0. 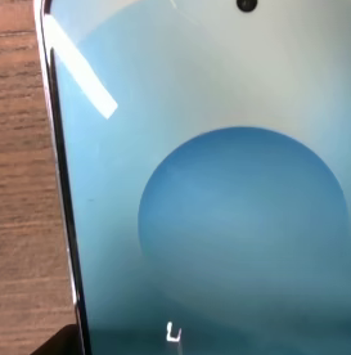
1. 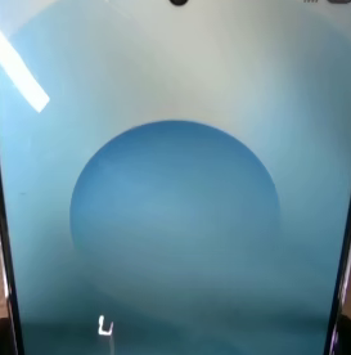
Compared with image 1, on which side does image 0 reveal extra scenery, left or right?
left

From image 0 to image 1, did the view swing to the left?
no

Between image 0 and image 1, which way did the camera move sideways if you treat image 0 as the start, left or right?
right

